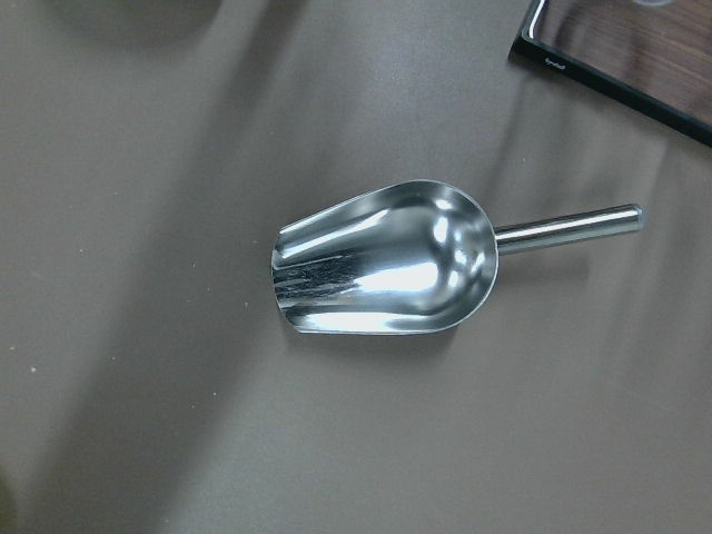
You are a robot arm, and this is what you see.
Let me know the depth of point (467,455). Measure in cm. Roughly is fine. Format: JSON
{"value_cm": 35}

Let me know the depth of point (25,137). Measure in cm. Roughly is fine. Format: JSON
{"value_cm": 35}

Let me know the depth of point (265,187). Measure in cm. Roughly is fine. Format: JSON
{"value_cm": 36}

